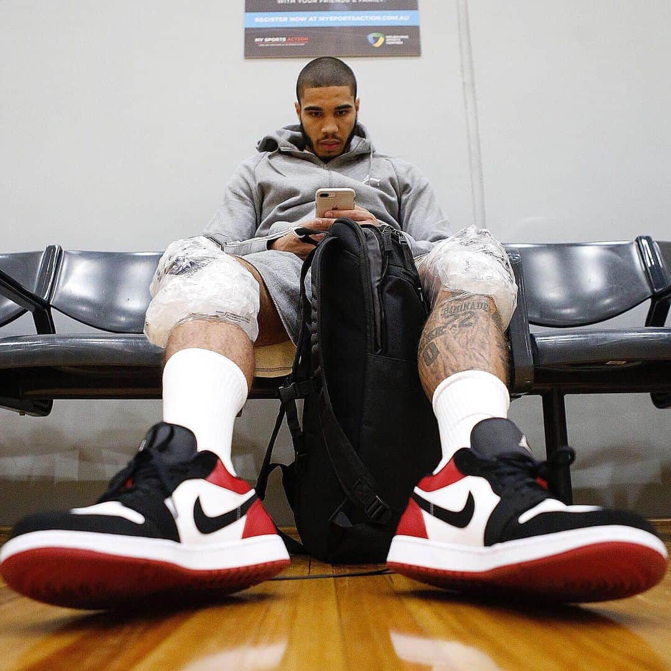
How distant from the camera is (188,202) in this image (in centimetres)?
176

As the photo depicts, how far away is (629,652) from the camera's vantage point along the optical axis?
0.38 m

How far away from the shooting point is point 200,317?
0.73 m

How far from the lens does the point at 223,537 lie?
54 centimetres

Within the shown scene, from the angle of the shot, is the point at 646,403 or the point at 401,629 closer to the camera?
the point at 401,629

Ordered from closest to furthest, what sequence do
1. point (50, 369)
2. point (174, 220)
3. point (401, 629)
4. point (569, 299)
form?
point (401, 629)
point (50, 369)
point (569, 299)
point (174, 220)

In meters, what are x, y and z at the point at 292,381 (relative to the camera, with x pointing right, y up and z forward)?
(-0.07, -0.07, 0.93)

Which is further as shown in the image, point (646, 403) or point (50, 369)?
point (646, 403)

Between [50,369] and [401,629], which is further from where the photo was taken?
[50,369]

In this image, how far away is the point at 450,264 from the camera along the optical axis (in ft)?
2.61

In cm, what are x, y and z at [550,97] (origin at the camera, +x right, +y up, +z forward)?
(66, 73, 184)

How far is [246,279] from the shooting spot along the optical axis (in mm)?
796

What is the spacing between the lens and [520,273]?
3.27 feet

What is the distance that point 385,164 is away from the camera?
142 centimetres

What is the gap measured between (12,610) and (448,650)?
39 centimetres

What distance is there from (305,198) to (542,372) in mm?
610

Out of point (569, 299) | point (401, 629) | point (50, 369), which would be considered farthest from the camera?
point (569, 299)

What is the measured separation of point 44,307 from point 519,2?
65.8 inches

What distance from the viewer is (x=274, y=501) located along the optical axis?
5.21ft

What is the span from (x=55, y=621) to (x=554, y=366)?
2.71 ft

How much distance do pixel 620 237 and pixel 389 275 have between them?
4.04ft

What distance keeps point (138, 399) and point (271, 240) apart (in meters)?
0.66

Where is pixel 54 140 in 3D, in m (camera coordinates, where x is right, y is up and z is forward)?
(-0.84, 0.58, 1.79)
